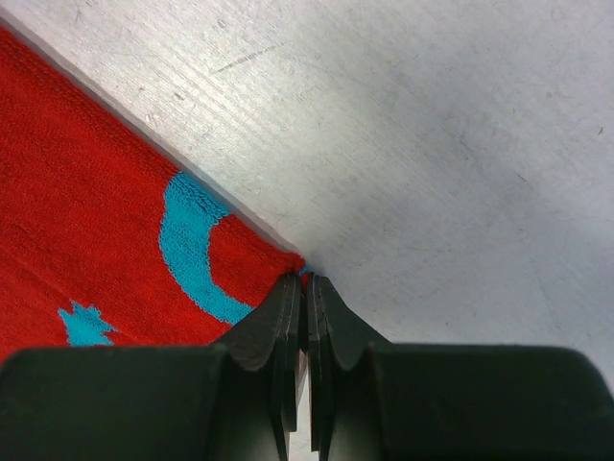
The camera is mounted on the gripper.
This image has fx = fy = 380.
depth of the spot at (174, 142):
12.6 cm
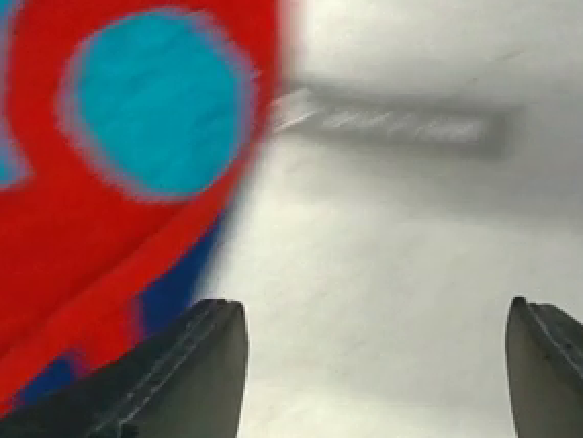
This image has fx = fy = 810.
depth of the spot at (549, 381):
11.4 cm
